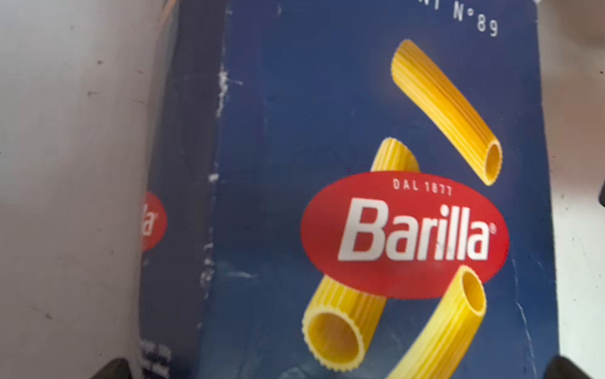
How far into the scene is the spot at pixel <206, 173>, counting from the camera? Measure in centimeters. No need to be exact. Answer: It's 9cm away.
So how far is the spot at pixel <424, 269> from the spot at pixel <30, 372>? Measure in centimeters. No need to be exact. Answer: Roughly 13cm in a straight line.
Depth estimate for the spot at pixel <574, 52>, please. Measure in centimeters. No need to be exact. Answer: Depth: 30cm.
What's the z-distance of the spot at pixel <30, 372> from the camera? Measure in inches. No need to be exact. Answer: Roughly 5in from the viewpoint.
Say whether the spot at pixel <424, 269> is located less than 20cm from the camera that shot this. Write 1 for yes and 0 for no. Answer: 1
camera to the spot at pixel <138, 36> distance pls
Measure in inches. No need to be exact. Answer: Roughly 6in from the viewpoint.
